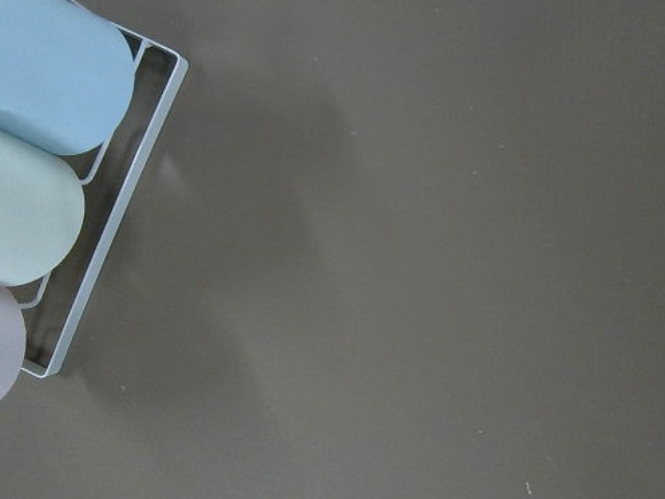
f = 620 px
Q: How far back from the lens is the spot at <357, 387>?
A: 38.4 cm.
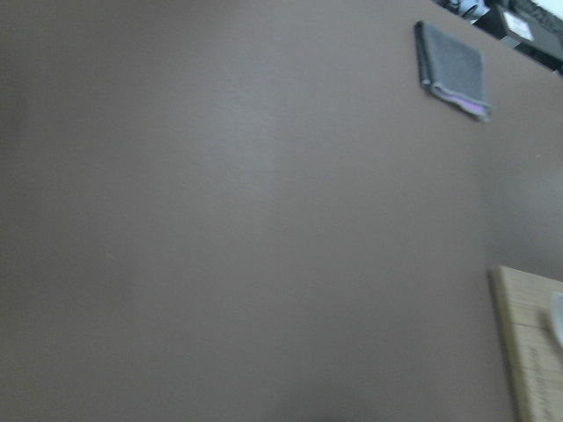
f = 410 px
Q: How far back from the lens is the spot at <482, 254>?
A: 49.1 cm.
